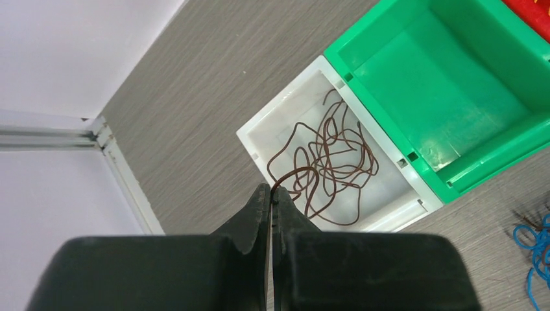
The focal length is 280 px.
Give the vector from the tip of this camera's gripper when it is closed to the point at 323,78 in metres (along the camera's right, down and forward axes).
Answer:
(0.052, -0.098, 0.138)

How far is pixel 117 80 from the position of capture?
1.617ft

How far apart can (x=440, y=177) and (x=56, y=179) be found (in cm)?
57.6

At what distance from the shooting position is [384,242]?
34 millimetres

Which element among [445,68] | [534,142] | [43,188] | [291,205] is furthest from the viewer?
[43,188]

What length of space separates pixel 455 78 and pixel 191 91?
34.2 cm

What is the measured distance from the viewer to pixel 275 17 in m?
0.36

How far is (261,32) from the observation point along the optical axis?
37.3 centimetres

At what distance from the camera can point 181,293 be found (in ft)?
0.10

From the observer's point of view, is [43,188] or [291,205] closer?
[291,205]

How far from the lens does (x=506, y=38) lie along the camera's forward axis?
0.21 m

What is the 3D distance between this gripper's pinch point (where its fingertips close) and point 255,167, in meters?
0.24

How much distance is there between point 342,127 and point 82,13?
0.38 meters

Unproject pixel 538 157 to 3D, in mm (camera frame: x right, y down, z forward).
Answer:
(245, 0, 259)

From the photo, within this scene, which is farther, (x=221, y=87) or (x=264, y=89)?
(x=221, y=87)

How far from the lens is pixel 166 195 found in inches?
17.97

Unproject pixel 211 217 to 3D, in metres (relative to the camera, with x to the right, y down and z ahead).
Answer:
(-0.094, 0.090, 0.419)

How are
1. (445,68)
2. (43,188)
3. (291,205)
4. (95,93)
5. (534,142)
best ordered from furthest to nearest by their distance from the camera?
(95,93)
(43,188)
(445,68)
(534,142)
(291,205)

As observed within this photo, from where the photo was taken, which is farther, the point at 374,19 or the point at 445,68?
the point at 445,68

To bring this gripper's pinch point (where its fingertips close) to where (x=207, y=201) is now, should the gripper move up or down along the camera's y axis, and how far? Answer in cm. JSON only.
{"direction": "down", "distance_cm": 4.8}

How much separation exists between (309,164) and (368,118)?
118mm

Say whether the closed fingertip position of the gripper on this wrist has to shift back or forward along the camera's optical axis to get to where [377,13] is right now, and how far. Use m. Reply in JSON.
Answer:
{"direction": "forward", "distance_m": 0.091}

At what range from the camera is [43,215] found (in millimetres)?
430

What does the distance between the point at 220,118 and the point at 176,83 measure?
0.10 m

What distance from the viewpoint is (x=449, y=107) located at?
285 mm

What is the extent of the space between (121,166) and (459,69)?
0.54m

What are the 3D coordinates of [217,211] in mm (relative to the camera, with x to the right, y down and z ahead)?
(-84, 80, 414)
